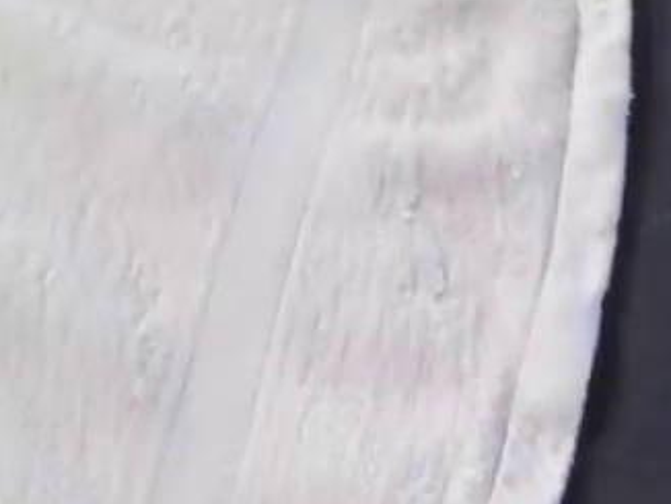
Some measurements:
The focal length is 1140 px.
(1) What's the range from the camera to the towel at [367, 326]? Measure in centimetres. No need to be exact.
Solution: Approx. 25 centimetres
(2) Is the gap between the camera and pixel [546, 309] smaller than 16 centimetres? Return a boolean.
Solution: False
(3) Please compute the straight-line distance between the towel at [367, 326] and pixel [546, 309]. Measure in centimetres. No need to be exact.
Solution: Approx. 4 centimetres
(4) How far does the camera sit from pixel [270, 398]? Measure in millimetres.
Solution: Approx. 243 millimetres
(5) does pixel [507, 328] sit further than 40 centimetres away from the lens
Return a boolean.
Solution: False
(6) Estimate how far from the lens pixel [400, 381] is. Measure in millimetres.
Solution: Approx. 238 millimetres
